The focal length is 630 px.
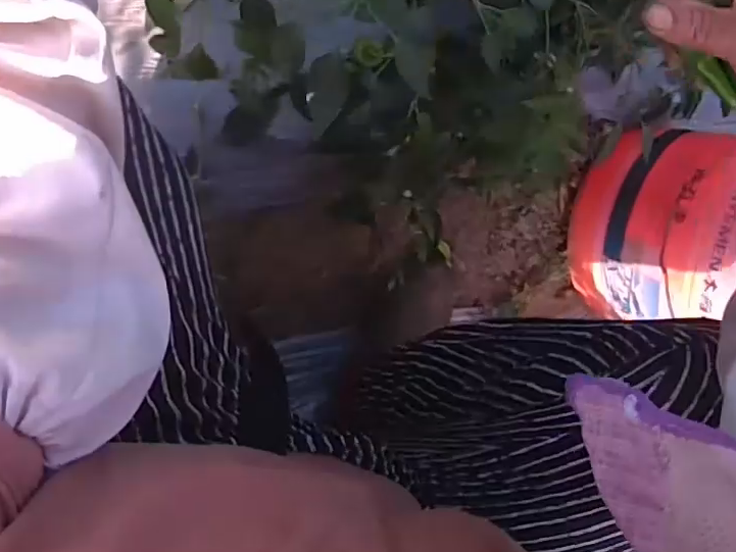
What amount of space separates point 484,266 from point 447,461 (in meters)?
0.37

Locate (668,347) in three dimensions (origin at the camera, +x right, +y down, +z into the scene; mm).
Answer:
(211, 57, 398)

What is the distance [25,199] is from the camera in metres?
0.20

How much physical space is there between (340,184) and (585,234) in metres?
0.35

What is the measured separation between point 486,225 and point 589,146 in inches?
7.03

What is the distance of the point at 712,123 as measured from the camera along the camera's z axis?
2.630ft

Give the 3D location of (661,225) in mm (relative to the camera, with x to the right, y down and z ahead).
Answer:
(338, -39, 654)

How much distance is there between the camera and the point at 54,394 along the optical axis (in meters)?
0.20

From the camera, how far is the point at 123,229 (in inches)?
8.91

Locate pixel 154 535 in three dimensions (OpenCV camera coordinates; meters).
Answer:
(-0.072, 0.100, 0.212)

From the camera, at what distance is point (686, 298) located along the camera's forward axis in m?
0.62

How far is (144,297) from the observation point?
242mm

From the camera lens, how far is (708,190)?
0.61 m

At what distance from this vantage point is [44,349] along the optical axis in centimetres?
19.5

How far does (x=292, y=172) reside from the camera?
61.1cm

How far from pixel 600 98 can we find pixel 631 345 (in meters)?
0.42
